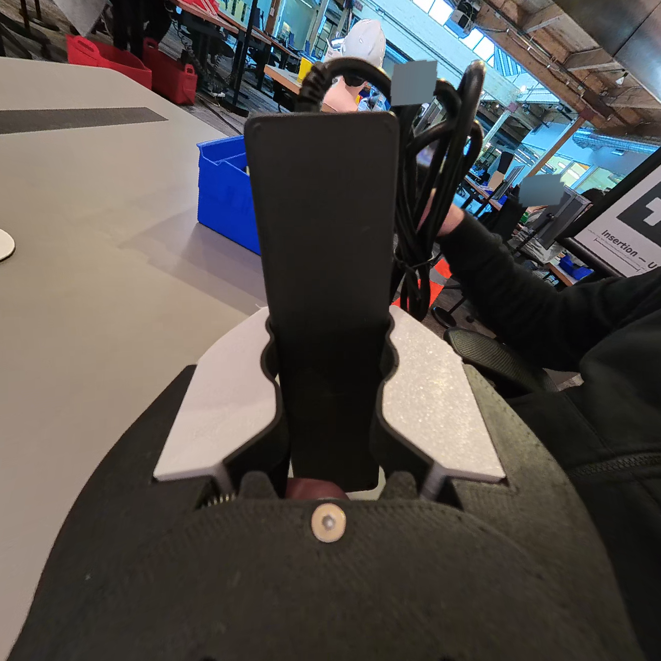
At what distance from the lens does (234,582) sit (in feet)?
0.139

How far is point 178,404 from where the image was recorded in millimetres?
76

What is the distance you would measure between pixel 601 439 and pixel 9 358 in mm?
472

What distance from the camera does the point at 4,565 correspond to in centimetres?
14.1

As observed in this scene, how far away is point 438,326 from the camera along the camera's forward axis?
2184 millimetres

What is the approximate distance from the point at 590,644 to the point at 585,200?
7.078 feet

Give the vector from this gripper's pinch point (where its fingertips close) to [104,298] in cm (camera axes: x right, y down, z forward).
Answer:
(-21.2, -1.9, 11.7)

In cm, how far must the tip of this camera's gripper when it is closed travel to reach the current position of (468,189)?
556.4

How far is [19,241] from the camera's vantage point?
25.9cm

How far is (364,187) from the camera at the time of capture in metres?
0.085

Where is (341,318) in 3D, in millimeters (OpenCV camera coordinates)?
(4, -5, 105)

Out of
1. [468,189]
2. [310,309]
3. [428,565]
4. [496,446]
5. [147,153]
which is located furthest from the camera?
[468,189]

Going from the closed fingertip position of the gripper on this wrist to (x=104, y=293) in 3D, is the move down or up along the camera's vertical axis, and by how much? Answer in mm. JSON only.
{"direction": "up", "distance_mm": 25}

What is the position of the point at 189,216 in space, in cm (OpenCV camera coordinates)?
(-20.6, -16.7, 40.7)

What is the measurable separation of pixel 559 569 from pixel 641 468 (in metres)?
0.265

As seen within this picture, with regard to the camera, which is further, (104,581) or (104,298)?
(104,298)

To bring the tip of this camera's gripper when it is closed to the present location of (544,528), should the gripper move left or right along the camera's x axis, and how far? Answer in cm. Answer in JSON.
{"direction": "right", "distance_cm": 4.0}

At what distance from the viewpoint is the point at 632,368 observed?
0.264 metres

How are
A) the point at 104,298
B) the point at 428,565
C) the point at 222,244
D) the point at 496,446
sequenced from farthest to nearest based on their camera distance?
the point at 222,244, the point at 104,298, the point at 496,446, the point at 428,565

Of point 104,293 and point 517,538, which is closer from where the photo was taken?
point 517,538

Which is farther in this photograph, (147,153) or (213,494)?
(147,153)

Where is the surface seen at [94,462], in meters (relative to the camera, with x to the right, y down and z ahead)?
(-0.155, 0.087, 0.182)

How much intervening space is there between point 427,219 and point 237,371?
106 mm

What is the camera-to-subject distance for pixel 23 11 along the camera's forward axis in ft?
6.941

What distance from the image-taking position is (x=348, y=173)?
0.083 metres

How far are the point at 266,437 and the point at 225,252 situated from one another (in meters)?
0.374

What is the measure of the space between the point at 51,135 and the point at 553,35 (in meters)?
7.587
